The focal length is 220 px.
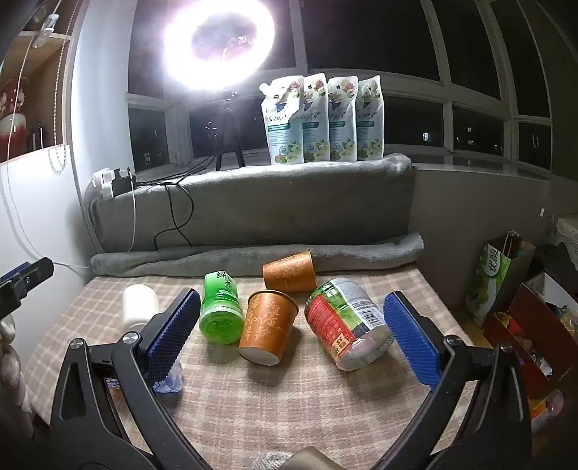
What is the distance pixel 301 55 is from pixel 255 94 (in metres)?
0.335

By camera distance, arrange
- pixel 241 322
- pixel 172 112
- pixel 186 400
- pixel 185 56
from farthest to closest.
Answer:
pixel 172 112 → pixel 185 56 → pixel 241 322 → pixel 186 400

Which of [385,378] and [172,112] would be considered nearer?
[385,378]

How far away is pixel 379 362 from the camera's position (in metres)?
0.228

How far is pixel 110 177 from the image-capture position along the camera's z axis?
16.98 inches

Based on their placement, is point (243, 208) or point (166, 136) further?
point (166, 136)

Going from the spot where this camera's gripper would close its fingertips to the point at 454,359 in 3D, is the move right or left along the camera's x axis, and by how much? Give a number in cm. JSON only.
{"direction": "right", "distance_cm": 5.4}

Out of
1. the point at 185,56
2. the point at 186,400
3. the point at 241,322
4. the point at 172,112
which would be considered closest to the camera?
the point at 186,400

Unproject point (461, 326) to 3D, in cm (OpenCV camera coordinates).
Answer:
(51.2, 29.4, 47.1)

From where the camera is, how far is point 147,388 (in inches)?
1.60

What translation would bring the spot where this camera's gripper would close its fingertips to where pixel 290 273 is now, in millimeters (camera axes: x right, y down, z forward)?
(0, 36, 226)

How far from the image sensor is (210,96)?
3.314ft

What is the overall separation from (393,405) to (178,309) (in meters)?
0.242

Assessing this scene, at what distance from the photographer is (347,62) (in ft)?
3.091

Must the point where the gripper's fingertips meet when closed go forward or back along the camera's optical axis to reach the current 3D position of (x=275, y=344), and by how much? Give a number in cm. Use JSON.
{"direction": "forward", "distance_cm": 10.6}

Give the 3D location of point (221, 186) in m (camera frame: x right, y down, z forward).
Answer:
(-0.136, -0.084, 0.424)

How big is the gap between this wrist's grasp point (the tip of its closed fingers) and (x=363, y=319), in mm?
124

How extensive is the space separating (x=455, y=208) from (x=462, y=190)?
0.046 m

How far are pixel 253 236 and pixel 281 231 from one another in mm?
60

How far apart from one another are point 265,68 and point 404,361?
1294 millimetres

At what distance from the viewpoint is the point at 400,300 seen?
90mm

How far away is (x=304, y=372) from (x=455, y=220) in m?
0.479

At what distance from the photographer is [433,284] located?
0.509m

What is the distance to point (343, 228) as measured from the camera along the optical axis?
17.77 inches

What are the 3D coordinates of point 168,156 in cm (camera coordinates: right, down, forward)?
(-68.0, -40.2, 106.4)

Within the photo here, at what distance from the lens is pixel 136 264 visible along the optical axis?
1.471 ft

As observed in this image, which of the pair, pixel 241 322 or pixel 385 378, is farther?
pixel 241 322
